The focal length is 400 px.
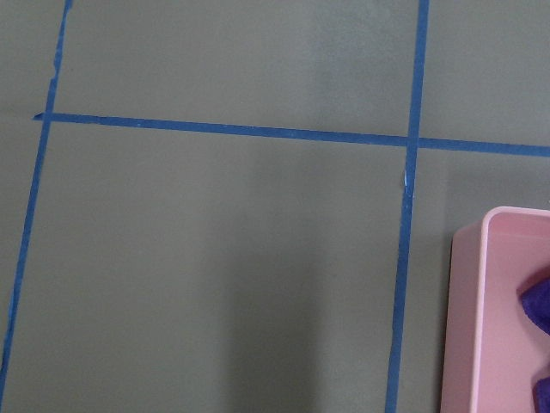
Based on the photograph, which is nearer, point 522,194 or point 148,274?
point 522,194

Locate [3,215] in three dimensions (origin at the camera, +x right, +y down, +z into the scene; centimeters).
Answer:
(-30.7, 1.2, 44.6)

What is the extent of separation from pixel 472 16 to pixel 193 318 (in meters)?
0.41

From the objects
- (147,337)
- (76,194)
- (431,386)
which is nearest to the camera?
(431,386)

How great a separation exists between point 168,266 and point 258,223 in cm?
10.3

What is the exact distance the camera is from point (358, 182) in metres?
0.40

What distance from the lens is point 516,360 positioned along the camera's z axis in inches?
13.99

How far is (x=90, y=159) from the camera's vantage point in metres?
0.44

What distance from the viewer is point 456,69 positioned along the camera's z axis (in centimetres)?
39.5

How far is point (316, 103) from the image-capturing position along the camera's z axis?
41.1 cm

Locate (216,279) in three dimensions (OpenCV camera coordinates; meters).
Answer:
(-0.061, 0.075, 0.404)

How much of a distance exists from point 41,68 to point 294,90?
11.75 inches

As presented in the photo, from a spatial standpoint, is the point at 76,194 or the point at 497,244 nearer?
the point at 497,244

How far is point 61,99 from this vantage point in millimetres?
453

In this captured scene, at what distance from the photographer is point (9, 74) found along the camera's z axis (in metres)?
0.47

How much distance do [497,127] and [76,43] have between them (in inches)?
18.32

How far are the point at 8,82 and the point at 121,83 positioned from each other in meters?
0.14

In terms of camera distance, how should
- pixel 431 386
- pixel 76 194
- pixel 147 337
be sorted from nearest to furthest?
pixel 431 386 → pixel 147 337 → pixel 76 194

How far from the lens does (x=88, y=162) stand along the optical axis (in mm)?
439

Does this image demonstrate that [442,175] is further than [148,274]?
No

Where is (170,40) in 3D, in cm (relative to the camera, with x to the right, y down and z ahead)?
(-11.7, -18.3, 44.2)

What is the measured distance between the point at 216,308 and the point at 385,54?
310mm

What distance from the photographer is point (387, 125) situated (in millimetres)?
398
